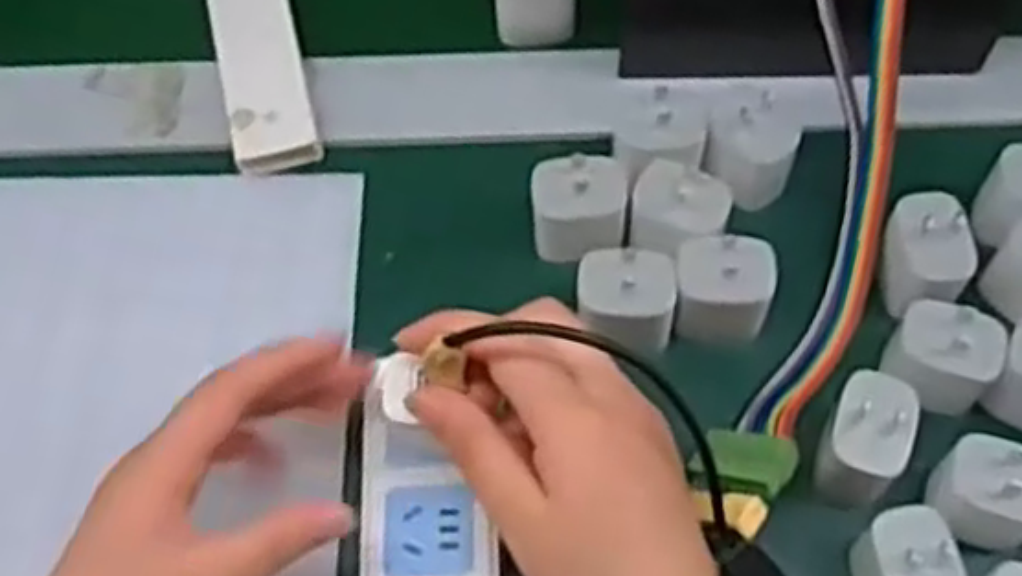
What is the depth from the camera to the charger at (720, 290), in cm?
52.7
